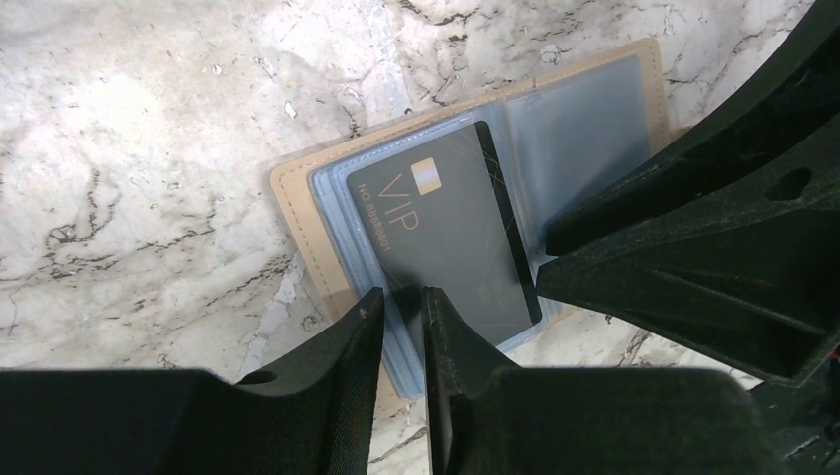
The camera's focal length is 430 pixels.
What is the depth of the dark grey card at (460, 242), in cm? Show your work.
Real span ≈ 5.5 cm
Edge pixels: (385, 273), (514, 221)
Apparent span = √((514 − 385)² + (273 − 221)²) = 139 px
Depth = focal length × real span / apparent span = 430 × 5.5 / 139 = 17.0 cm
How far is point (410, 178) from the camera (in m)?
0.15
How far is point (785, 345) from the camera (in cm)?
12.8
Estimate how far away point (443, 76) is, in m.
0.15
